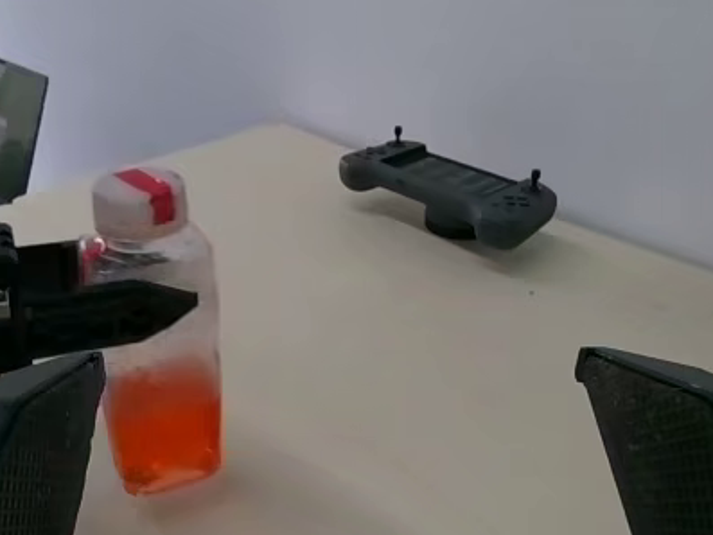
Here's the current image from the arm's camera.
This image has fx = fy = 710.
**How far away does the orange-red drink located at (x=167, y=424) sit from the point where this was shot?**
About 13.6 in.

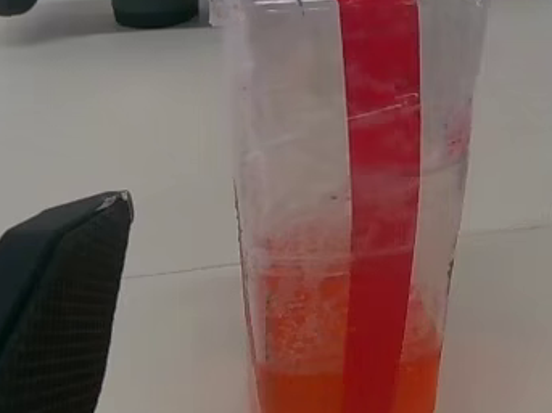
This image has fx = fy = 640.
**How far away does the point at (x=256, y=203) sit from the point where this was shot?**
About 4.3 in.

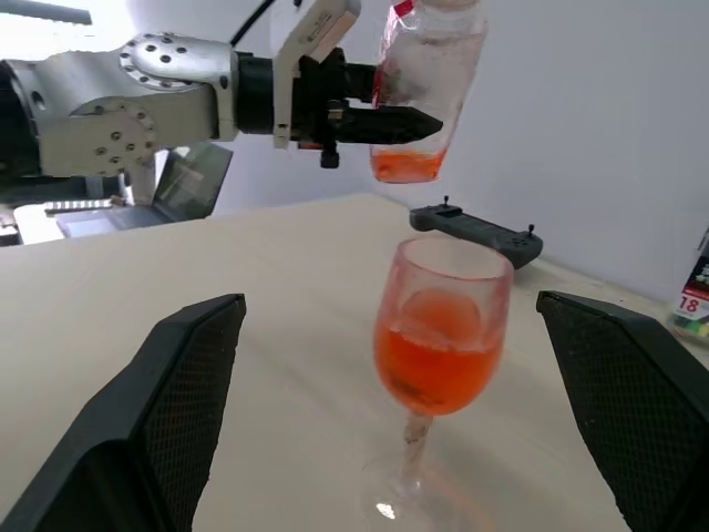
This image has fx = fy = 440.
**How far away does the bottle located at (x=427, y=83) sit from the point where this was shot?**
About 11.3 in.

